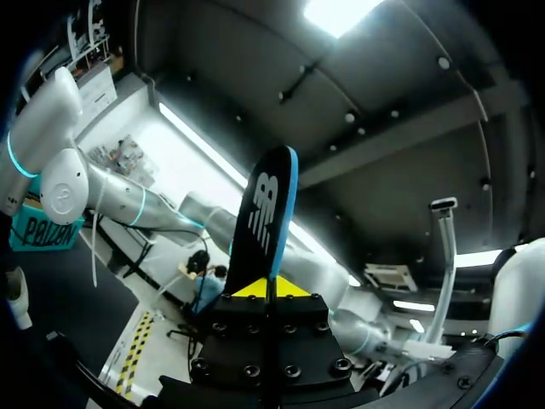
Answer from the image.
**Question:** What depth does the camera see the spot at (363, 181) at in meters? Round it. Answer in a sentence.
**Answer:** I'd say 2.6 m.

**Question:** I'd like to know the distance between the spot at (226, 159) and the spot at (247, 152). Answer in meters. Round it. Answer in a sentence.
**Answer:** It's about 0.5 m.

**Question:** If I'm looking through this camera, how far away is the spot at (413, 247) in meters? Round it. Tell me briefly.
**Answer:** Maybe 2.8 m.

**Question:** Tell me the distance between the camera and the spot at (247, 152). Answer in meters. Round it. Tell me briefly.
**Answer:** Maybe 3.1 m.

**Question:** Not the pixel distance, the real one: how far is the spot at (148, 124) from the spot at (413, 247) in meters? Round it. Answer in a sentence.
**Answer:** It's about 6.0 m.

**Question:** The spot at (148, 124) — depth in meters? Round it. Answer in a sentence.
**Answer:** It's roughly 2.7 m from the lens.

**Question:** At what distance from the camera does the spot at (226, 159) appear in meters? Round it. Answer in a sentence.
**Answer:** Its depth is about 2.8 m.

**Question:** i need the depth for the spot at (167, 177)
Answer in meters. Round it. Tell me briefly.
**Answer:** About 2.8 m.

